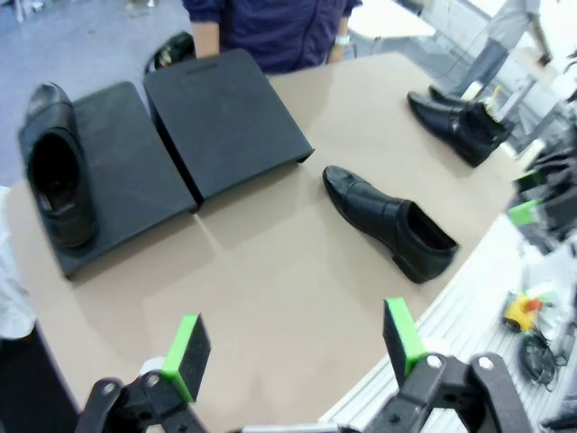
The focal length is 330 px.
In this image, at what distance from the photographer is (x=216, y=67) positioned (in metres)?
0.528

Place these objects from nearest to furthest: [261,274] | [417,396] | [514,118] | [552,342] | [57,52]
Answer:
[417,396] < [261,274] < [552,342] < [57,52] < [514,118]

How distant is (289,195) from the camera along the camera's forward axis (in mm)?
570

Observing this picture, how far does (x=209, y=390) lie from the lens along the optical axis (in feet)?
1.255

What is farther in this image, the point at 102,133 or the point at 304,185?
the point at 304,185

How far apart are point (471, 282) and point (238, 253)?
60.4cm

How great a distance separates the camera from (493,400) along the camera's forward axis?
7.0cm

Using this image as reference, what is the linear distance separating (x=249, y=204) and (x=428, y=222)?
30.0 centimetres

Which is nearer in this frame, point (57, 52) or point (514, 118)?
point (57, 52)

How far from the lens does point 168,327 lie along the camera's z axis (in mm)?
411

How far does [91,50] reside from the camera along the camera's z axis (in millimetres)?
1952

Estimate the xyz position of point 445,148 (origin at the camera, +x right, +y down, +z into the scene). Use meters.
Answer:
(0.400, -0.190, 0.768)

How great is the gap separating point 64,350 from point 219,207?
331 mm

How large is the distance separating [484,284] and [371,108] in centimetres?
54.2

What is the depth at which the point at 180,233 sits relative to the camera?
1.589ft

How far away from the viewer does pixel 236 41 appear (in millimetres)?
701

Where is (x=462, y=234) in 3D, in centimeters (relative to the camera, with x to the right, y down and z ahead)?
(36.2, 2.7, 62.9)

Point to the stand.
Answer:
(225,117)
